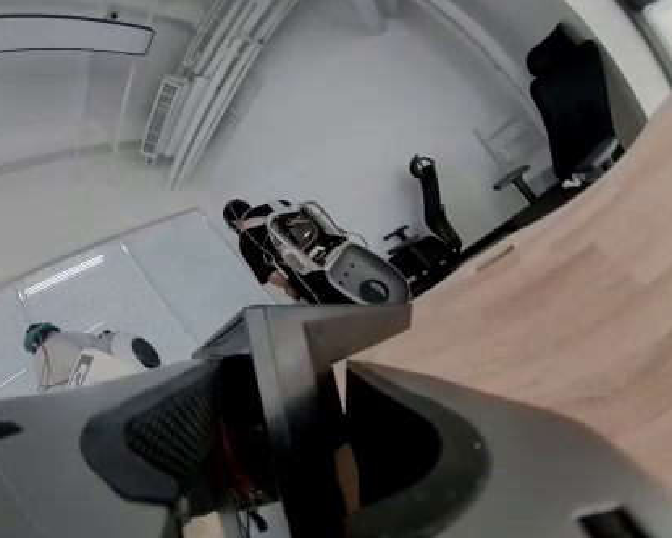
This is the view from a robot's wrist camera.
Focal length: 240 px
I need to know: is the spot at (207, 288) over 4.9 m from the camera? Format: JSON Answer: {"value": false}
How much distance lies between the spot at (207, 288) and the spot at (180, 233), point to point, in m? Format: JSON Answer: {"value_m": 0.71}
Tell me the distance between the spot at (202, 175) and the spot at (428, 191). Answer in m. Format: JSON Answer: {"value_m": 2.60}
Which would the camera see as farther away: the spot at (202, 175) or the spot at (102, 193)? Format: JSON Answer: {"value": "spot at (202, 175)"}
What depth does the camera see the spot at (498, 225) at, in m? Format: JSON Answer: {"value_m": 1.96}
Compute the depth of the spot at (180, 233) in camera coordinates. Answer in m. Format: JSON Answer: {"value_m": 2.30}
